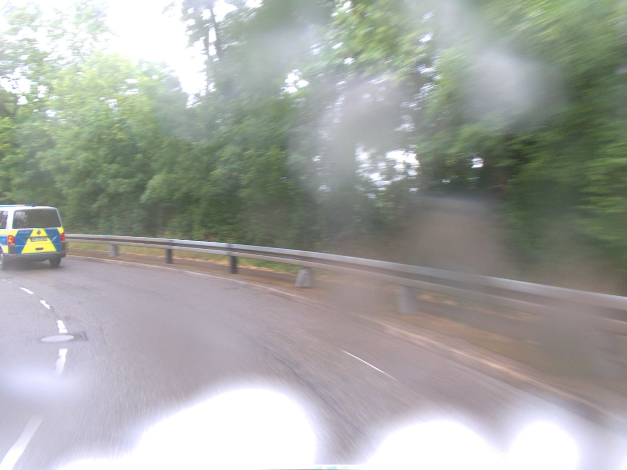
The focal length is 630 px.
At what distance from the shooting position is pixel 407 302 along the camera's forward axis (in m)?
9.41

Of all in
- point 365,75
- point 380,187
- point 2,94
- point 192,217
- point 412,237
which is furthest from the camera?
point 2,94

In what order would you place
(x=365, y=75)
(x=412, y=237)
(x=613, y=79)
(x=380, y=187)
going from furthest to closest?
(x=380, y=187), (x=412, y=237), (x=365, y=75), (x=613, y=79)

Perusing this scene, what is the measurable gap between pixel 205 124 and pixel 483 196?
12.7 m

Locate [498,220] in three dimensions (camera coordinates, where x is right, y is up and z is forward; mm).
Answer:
(3346, 247, 11469)

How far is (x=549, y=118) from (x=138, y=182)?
766 inches

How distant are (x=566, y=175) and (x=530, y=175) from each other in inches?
36.9

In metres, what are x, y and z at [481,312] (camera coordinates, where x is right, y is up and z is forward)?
(2.56, -1.12, 9.64)

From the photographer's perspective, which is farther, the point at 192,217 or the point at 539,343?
the point at 192,217

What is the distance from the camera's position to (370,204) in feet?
56.2

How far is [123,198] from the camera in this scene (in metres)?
30.1

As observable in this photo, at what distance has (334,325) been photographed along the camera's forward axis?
9380 mm

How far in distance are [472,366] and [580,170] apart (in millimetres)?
4160

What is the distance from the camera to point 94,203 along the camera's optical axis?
3101cm

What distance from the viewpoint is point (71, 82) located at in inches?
1117

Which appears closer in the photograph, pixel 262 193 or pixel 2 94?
pixel 262 193

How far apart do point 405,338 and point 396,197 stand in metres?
8.70

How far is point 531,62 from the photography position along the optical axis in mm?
9318

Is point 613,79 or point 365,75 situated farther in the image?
point 365,75

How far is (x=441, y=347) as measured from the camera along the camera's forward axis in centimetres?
752

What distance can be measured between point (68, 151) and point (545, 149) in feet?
76.3

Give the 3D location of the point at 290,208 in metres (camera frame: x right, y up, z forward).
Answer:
(-0.79, 0.85, 21.41)

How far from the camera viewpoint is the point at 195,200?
25204 mm
